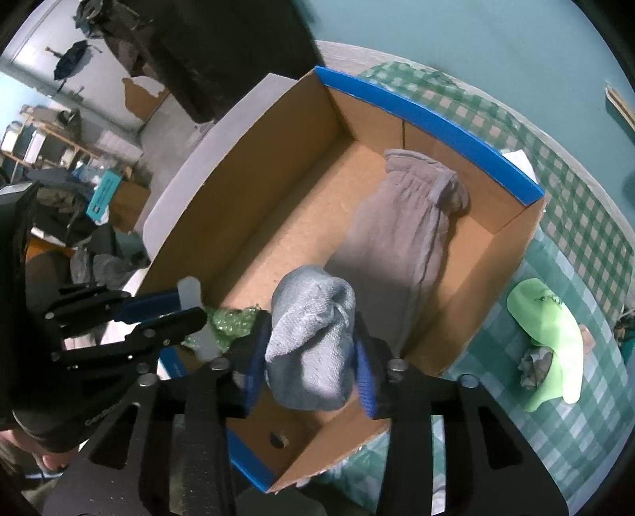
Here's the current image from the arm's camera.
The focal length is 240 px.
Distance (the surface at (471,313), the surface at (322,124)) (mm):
237
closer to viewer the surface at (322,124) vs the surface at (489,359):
surface at (489,359)
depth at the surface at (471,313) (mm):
128
